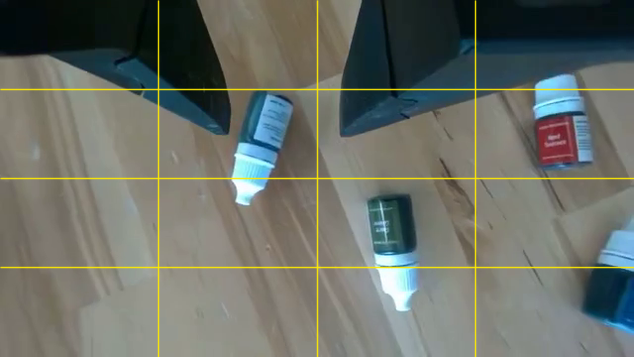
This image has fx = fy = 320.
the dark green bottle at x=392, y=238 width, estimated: 1.9 centimeters
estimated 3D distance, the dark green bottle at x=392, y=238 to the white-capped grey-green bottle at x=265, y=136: 6.7 centimeters
